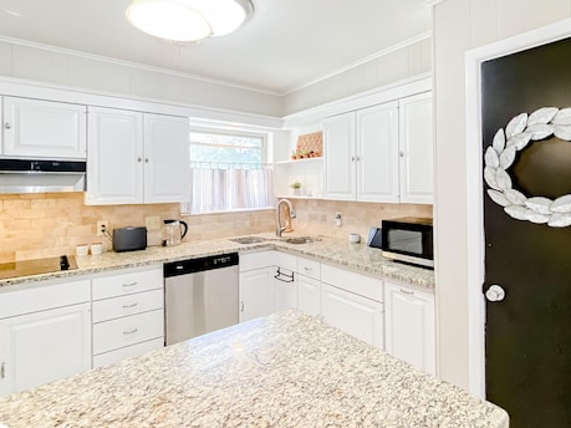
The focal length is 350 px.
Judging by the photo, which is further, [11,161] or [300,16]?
[11,161]

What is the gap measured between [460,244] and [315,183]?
6.69ft

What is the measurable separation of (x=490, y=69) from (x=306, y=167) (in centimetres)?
232

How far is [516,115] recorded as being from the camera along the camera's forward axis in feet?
4.80

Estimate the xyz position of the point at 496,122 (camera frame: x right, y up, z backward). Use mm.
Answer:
(1006, 436, -1534)

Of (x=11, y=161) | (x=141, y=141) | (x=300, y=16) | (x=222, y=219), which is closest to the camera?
(x=300, y=16)

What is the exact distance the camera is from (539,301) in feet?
4.91

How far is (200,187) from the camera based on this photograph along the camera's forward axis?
11.7 feet

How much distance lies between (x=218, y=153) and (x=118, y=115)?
1087 millimetres

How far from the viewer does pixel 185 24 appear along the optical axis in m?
1.12

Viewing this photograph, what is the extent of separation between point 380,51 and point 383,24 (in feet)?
1.56

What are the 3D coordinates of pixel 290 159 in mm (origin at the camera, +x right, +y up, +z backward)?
(70, 615, -3799)

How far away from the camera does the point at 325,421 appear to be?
801mm

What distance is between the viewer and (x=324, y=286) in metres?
2.74

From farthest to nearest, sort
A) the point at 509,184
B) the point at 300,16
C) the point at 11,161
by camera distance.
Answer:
the point at 11,161 → the point at 300,16 → the point at 509,184

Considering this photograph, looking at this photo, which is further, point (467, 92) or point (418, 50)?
point (418, 50)

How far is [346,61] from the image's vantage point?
283cm

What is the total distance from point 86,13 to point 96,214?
1554 mm

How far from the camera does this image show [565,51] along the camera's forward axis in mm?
1305

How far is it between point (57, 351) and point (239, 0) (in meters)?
2.42

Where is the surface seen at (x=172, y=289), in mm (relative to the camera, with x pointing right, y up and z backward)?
(-850, -558, -2771)

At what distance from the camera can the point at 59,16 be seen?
210cm

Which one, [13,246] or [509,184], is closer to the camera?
[509,184]
